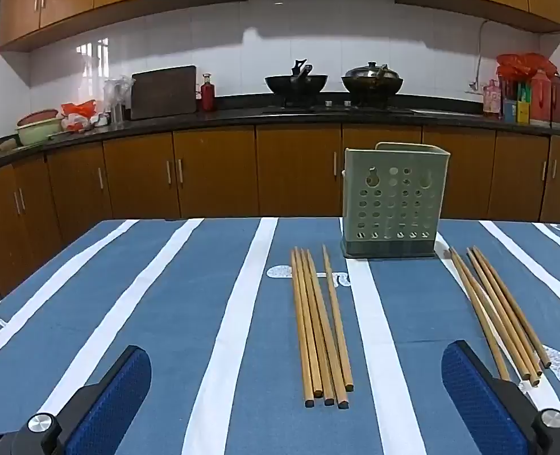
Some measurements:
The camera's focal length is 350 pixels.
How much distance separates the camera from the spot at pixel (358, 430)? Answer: 20.5 centimetres
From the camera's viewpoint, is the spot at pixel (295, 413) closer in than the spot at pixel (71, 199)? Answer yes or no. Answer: yes
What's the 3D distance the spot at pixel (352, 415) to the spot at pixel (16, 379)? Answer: 29.7 centimetres
